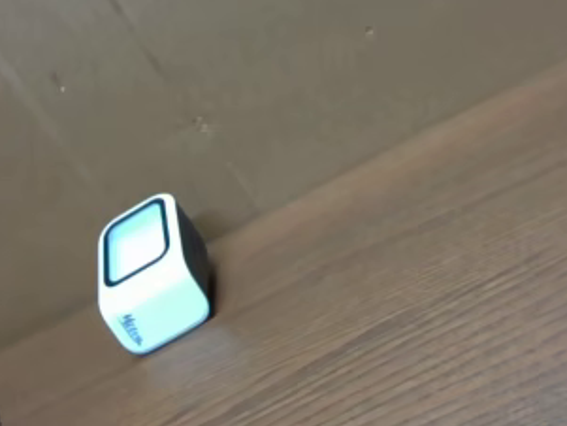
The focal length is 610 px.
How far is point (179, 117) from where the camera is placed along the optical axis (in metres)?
0.632

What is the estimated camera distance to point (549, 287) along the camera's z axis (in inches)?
14.19

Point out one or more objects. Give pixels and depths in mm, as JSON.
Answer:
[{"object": "brown cardboard wall", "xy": [259, 16], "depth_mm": 578}, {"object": "scanner", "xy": [153, 278], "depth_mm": 533}]

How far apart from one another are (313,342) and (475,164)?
20.9cm

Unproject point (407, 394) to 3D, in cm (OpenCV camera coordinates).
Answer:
(7.1, 10.4, 35.4)

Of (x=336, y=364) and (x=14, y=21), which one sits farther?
(x=14, y=21)

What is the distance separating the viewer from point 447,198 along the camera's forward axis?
49.9 cm

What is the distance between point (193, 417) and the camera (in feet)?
1.470

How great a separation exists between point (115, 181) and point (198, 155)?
0.100 metres

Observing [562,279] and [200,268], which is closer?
[562,279]

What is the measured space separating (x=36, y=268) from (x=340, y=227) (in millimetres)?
392

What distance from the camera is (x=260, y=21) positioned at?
580 mm

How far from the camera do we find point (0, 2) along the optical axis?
58.5 centimetres

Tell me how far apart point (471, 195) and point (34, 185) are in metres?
0.470

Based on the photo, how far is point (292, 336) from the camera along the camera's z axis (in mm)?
461

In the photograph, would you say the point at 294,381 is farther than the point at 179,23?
No

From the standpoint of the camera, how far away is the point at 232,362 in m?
0.477

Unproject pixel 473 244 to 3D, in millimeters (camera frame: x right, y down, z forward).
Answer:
(134, 22, 431)
